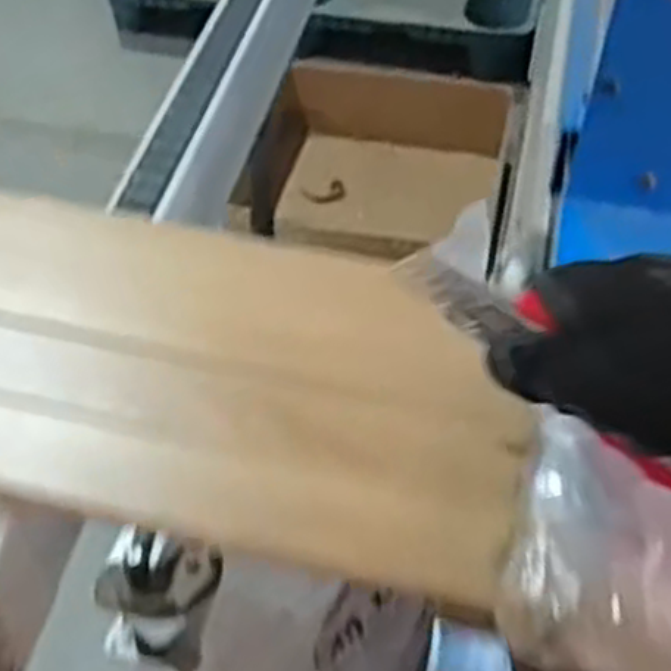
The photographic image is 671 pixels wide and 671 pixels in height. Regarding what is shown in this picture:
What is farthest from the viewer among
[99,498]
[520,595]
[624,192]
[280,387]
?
[624,192]

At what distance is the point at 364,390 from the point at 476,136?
5.178 ft

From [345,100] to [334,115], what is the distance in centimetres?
3.2

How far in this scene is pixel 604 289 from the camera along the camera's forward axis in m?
0.406

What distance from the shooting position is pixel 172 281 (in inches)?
23.41

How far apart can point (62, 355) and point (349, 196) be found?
1.436 metres

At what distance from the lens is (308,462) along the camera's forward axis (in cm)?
52.7

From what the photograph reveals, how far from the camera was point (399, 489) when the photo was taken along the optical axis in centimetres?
51.5

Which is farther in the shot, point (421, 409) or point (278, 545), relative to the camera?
point (421, 409)

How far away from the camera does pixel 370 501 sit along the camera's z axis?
50.9cm

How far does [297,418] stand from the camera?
21.48 inches

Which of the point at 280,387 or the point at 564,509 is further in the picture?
the point at 280,387

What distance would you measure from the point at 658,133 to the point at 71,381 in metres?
0.334

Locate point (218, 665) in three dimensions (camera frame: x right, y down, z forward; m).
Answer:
(-0.078, 0.219, 0.708)

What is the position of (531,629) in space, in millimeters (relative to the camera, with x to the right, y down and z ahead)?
(78, 119, 449)

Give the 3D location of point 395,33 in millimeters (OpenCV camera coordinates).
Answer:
(113, -596, 2159)

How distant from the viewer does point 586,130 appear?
1.965 ft

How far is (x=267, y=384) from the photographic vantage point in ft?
1.825

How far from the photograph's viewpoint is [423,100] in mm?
2038

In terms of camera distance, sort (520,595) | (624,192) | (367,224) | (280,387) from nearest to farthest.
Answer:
(520,595) < (280,387) < (624,192) < (367,224)

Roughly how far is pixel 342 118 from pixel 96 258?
1480 mm

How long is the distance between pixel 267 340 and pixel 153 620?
0.381m

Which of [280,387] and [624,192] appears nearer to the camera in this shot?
[280,387]
